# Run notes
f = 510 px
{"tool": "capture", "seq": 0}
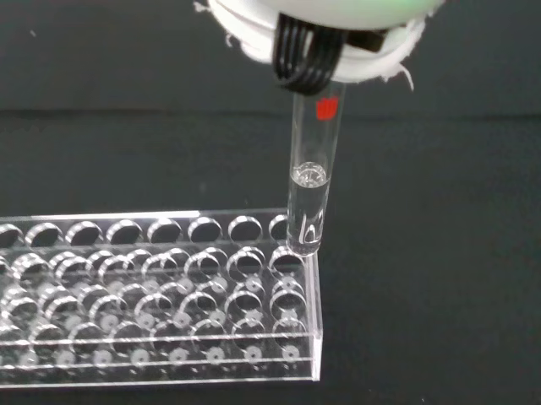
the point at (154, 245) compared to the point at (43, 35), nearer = the point at (154, 245)
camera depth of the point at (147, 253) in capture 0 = 37.1 cm
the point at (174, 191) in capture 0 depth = 41.0 cm
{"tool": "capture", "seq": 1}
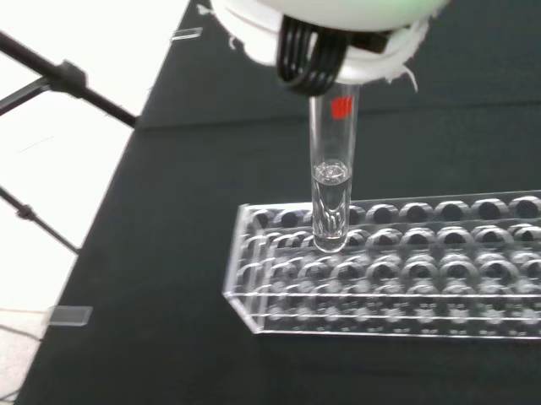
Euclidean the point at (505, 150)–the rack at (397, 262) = 14.9 cm
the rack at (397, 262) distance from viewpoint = 42.1 cm
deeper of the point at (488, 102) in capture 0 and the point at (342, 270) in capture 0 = the point at (488, 102) in capture 0
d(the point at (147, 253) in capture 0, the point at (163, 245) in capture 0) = 1.3 cm
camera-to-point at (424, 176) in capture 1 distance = 47.0 cm
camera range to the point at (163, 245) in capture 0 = 37.5 cm
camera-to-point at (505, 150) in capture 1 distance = 46.4 cm
